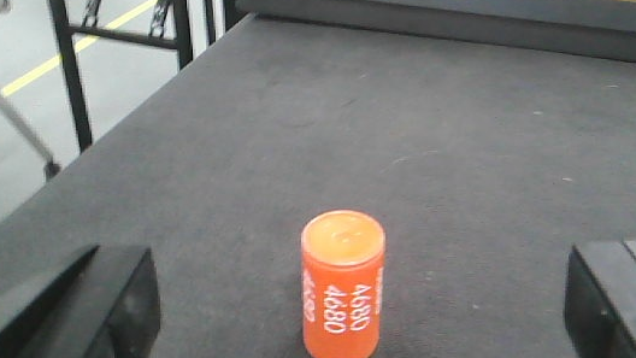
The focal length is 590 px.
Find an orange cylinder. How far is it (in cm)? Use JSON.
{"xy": [343, 241], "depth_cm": 32.5}
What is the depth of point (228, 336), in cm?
36.4
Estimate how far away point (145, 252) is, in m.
0.107
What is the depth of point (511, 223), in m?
0.470
